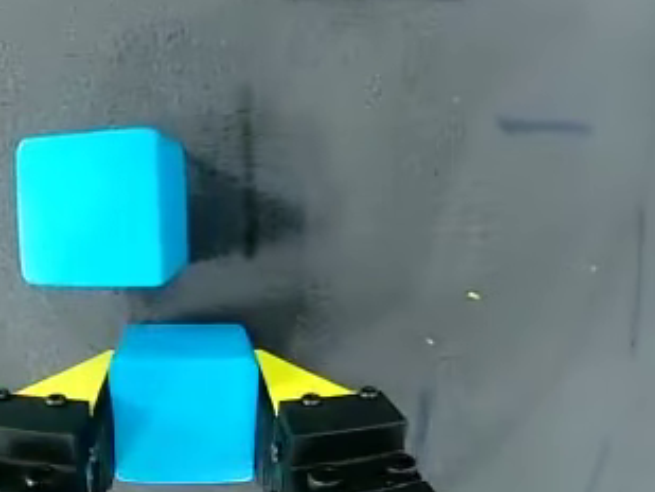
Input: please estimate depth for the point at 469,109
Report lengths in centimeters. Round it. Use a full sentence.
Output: Relative to the camera, the point at 469,109 sits at a depth of 11 cm.
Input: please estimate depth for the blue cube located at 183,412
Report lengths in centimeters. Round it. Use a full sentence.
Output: Relative to the camera, the blue cube located at 183,412 sits at a depth of 8 cm.
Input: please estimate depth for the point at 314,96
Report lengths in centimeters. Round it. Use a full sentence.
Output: Relative to the camera, the point at 314,96 sits at a depth of 11 cm.
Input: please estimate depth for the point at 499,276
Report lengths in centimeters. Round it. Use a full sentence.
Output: Relative to the camera, the point at 499,276 sits at a depth of 12 cm.
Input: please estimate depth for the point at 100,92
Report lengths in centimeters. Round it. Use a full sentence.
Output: Relative to the camera, the point at 100,92 sits at a depth of 10 cm.
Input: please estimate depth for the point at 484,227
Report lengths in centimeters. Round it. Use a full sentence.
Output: Relative to the camera, the point at 484,227 sits at a depth of 12 cm.
